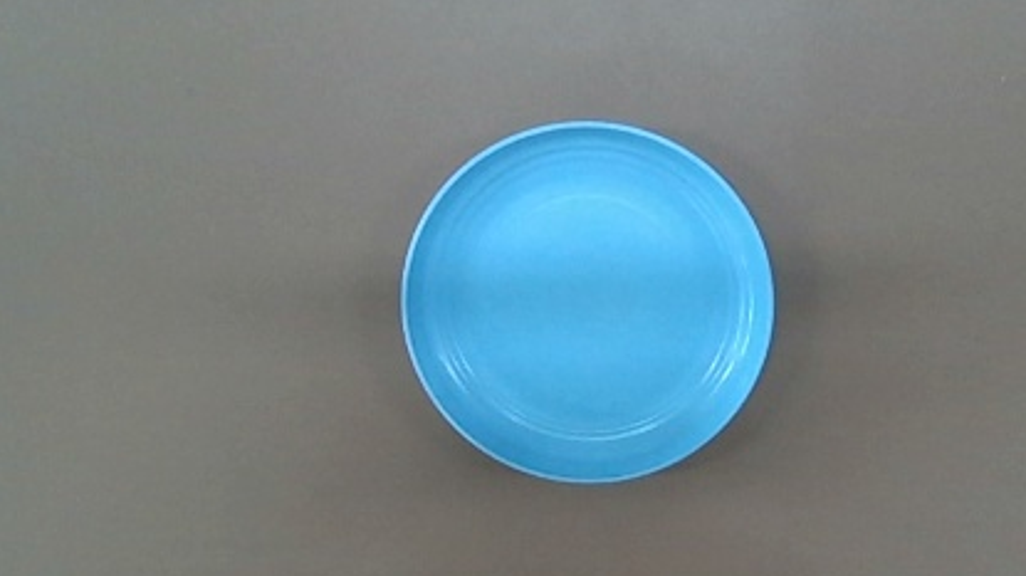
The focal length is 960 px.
<question>How broad is the blue plate? Round it. Tell me briefly.</question>
<answer>The real-world width of the blue plate is close to 8 inches.</answer>
<question>What depth would a depth sensor at the camera report for the blue plate? Round it. Tell me briefly.</question>
<answer>From the lens, the blue plate is about 21 inches away.</answer>
